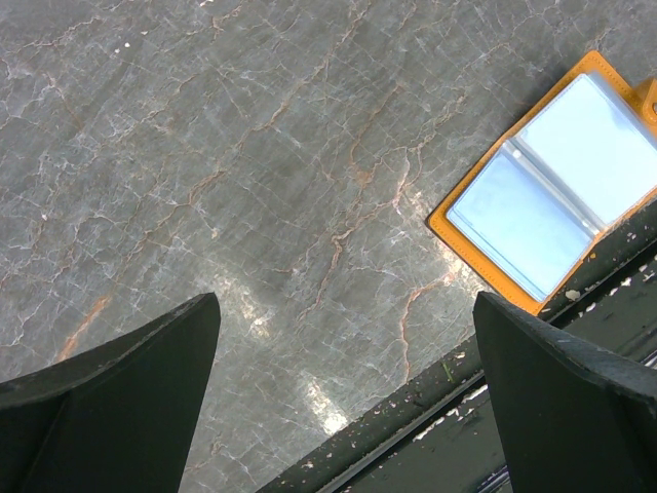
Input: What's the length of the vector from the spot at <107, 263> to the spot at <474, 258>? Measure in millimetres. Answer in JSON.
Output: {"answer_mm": 244}
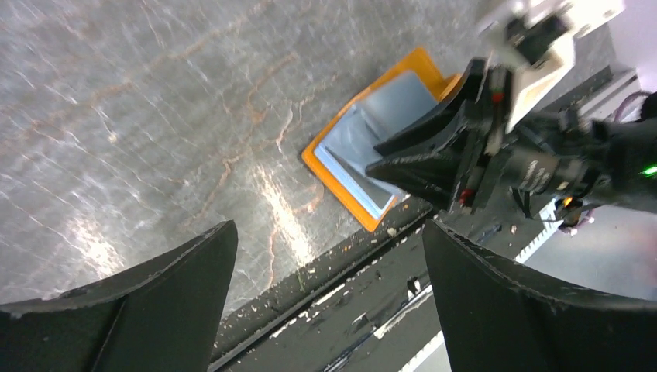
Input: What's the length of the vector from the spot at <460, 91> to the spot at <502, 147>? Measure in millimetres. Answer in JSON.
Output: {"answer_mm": 57}
